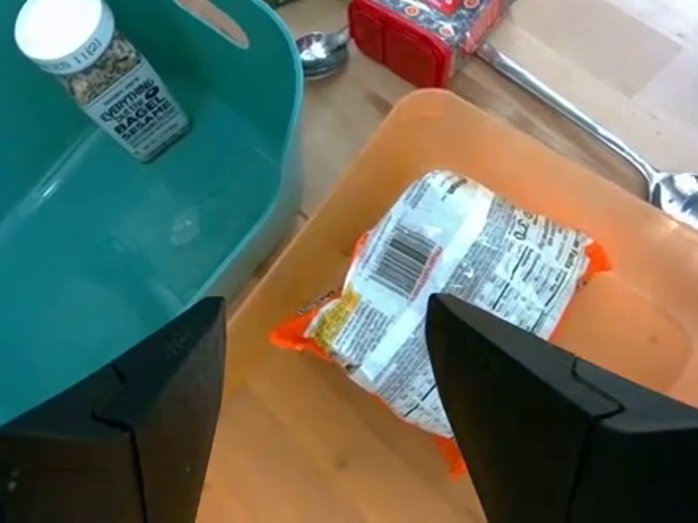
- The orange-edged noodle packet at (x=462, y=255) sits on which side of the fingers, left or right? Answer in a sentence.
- The answer is right.
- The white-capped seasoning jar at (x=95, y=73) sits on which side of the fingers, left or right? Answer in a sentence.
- The answer is left.
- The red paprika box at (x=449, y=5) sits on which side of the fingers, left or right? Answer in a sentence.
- The answer is right.
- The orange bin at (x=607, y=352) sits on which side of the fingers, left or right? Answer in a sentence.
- The answer is right.
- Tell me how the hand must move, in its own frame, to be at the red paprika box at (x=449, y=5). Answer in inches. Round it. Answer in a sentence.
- Move the gripper 3 inches to the right, 3 inches up and 8 inches forward.
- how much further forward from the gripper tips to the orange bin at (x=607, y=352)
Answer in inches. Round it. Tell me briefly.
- Estimated 5 inches.
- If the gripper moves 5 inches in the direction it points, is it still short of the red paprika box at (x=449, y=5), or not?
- Yes.
